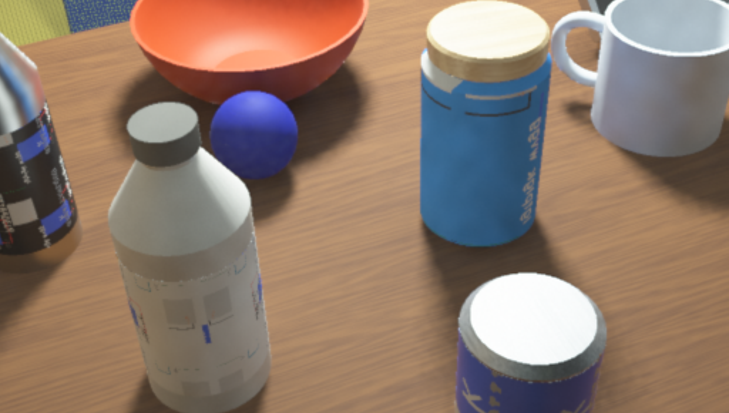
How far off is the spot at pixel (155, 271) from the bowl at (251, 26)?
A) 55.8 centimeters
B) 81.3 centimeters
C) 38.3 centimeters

C)

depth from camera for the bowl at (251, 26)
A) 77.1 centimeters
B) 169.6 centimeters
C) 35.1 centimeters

A)

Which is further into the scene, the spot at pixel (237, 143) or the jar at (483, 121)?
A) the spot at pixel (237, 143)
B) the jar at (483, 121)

A)

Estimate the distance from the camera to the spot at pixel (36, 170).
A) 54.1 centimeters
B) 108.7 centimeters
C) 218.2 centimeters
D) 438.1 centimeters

A)

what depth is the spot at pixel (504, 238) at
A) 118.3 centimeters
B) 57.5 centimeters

B)

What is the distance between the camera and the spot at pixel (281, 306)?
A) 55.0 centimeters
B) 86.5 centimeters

A)

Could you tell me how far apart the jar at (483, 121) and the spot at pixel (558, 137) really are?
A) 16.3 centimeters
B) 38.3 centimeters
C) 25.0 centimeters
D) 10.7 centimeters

A)

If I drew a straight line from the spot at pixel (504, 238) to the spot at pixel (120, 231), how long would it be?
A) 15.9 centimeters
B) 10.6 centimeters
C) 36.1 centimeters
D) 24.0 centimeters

D)

